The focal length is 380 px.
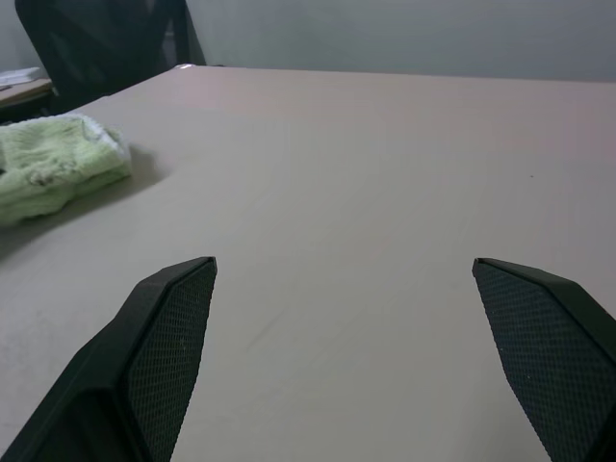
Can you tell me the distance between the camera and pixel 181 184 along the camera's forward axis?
0.371 m

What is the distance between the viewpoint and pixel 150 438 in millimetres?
63

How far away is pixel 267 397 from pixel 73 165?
0.309 metres

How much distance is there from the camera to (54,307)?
0.260 m

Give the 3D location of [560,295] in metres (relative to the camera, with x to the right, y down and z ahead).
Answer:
(0.049, 0.012, 0.071)

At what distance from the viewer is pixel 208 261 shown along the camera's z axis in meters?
0.098

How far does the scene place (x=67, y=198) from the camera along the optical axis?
0.368 m

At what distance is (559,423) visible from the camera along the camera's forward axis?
69 mm

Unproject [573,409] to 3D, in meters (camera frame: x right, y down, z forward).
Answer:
(0.047, 0.031, 0.065)

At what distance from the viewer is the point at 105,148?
0.379 m

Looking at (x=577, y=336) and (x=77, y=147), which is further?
(x=77, y=147)

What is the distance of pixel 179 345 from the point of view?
2.96 inches

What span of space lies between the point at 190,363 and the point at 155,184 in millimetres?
331

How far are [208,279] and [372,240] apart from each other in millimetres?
184

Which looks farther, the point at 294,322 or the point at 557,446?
the point at 294,322

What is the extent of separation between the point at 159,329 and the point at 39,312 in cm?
25.1

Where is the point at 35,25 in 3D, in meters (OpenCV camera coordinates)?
(-0.675, -0.521, 0.942)

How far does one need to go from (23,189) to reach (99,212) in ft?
0.224

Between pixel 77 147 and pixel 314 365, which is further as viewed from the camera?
pixel 77 147

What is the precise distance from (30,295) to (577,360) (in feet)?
1.069

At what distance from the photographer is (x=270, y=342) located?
0.684 ft

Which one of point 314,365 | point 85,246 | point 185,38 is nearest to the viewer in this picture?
point 314,365

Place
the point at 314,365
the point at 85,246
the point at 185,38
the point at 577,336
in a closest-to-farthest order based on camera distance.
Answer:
the point at 577,336 < the point at 314,365 < the point at 85,246 < the point at 185,38
